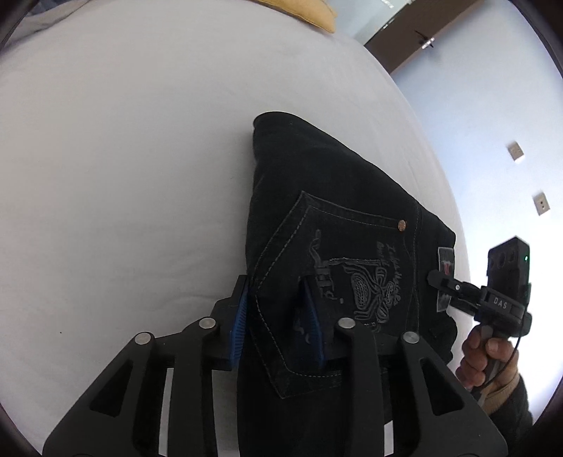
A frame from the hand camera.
**For the log: distance between the spot at (105,264) and the spot at (265,80) in cm?**
25.9 centimetres

**Give the depth of the spot at (232,385) relative to the camera. In cm, please.**
10.4 centimetres

**Tell me the distance from the viewpoint to the spot at (253,278). In cm, please.**
11.2 centimetres

**Tell me the distance from the viewpoint to the spot at (296,290). In cm, please.**
11.5 centimetres

**What's the distance from my viewpoint to the spot at (224,232) in cm?**
13.9 centimetres

**Need depth of the spot at (265,80) from the camera. In cm, please.**
22.7 centimetres

